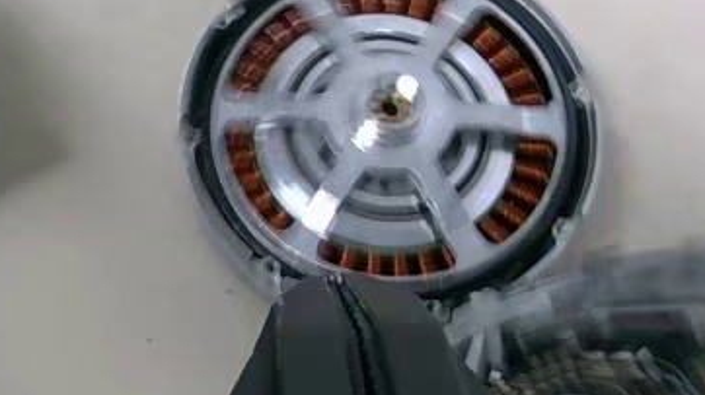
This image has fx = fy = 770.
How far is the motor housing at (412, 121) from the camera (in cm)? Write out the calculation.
Physical size ~ 10.0 cm
Opposite edges: (180, 109), (596, 132)
Size in pixels = sqrt((596 - 180)**2 + (132 - 109)**2) = 417 px
Distance = focal length * physical size / size in pixels = 770 * 10.0 / 417 = 18.5 cm
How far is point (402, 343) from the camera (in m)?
0.076
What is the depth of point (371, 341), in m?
0.076
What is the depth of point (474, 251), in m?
0.170
